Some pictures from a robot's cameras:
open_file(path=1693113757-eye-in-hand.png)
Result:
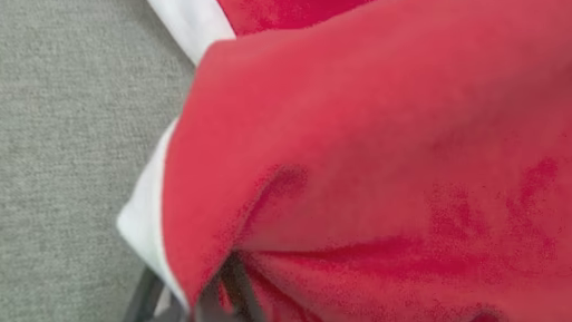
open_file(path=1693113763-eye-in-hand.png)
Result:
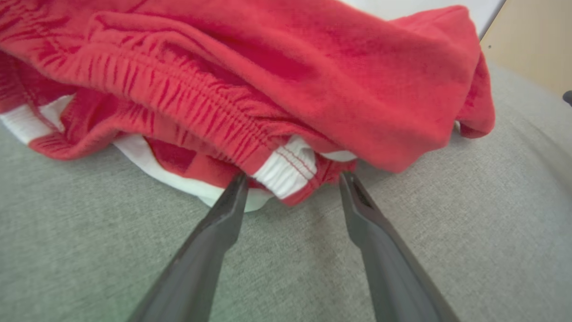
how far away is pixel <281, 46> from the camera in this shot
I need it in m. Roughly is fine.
Pixel <281, 46> is at a depth of 0.08 meters.
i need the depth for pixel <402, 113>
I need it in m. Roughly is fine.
The camera sees pixel <402, 113> at a depth of 0.09 meters.
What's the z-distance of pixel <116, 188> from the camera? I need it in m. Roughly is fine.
Pixel <116, 188> sits 0.11 meters from the camera.
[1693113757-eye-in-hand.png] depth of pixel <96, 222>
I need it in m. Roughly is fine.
Pixel <96, 222> appears at a camera distance of 0.14 meters.
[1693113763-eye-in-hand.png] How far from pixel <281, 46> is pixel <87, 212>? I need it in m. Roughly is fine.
The direct distance between pixel <87, 212> and pixel <281, 46> works out to 0.11 meters.
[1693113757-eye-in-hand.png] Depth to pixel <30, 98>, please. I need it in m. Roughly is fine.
The depth of pixel <30, 98> is 0.16 meters.
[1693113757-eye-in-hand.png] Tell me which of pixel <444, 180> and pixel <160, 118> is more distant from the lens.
Given pixel <444, 180> and pixel <160, 118>, the farther one from the lens is pixel <160, 118>.
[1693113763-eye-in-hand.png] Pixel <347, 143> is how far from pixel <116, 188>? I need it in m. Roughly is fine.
Between pixel <116, 188> and pixel <347, 143>, the distance is 0.11 meters.
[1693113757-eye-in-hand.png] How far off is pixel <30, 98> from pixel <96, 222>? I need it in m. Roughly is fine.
A straight line from pixel <96, 222> to pixel <30, 98> would be 0.05 meters long.
